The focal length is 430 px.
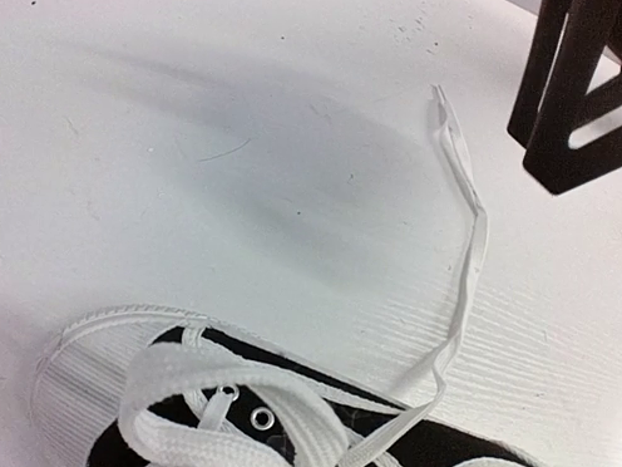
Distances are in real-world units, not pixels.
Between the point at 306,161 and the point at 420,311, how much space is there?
0.359ft

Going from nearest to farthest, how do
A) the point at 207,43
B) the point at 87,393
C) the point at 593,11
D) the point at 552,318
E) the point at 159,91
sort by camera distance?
the point at 593,11
the point at 87,393
the point at 552,318
the point at 159,91
the point at 207,43

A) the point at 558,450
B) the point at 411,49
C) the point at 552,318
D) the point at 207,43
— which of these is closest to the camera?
the point at 558,450

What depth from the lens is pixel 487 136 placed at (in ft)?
0.95

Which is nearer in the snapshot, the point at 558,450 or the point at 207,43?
the point at 558,450

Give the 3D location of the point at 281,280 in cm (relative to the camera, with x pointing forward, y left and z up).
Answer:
(21.6, 1.5, -2.4)

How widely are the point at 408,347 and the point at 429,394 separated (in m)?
0.03

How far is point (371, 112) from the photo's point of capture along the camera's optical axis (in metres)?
0.28

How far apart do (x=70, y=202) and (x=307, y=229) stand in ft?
0.45

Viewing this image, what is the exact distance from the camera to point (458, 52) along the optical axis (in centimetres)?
33.3

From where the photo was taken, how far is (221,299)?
0.21 m

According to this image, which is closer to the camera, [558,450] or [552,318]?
[558,450]

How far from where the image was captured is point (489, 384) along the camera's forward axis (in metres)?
0.21

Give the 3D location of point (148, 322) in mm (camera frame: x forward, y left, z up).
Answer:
(160, 65, -35)

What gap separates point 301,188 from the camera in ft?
0.80

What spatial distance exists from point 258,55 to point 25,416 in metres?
0.27

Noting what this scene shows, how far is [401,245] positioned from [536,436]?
134 mm

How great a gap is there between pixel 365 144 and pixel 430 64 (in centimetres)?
11.3

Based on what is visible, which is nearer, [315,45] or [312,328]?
[312,328]

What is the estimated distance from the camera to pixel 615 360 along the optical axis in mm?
222

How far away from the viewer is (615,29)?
0.404ft

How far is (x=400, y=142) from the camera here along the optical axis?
0.890ft

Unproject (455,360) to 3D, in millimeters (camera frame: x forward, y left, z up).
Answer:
(210, -76, -67)
